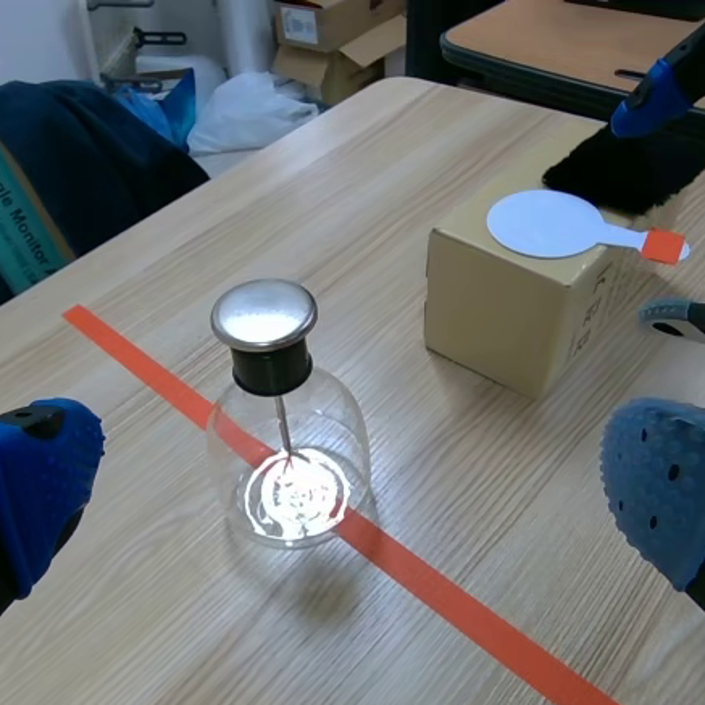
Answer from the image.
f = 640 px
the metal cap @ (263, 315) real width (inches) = 2
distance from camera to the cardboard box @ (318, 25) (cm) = 204
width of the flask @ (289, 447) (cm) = 8
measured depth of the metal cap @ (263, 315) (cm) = 29
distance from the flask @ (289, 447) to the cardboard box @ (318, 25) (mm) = 2110
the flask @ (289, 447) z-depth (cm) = 33
